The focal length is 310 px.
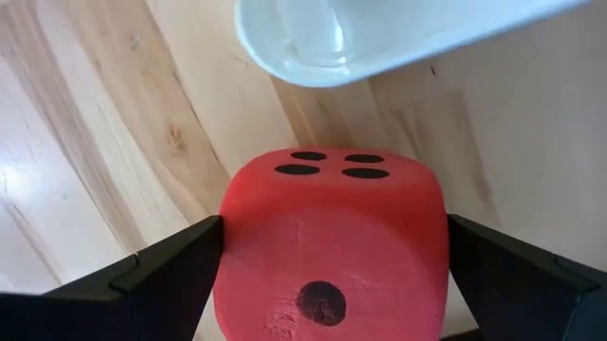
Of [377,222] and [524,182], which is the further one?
[524,182]

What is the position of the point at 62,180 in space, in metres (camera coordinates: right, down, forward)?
(-0.146, 0.004, 0.182)

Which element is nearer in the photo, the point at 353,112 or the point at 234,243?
the point at 234,243

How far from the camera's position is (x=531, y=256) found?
0.07 m

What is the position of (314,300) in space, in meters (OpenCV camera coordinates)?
(0.003, 0.041, 0.098)

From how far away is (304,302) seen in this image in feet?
0.32

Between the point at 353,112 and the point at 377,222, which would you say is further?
the point at 353,112

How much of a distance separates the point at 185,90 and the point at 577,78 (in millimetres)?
201

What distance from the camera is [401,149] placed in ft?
0.55

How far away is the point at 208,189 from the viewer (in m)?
0.18

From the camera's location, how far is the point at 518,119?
159mm

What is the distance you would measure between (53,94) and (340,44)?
15.9cm

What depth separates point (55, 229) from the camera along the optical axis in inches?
7.56

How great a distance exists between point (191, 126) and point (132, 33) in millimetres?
55

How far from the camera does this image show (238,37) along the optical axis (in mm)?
155

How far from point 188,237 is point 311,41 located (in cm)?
10.9

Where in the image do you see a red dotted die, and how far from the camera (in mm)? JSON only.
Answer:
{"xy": [331, 247], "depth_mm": 95}

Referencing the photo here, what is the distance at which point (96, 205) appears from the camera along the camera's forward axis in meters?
0.19
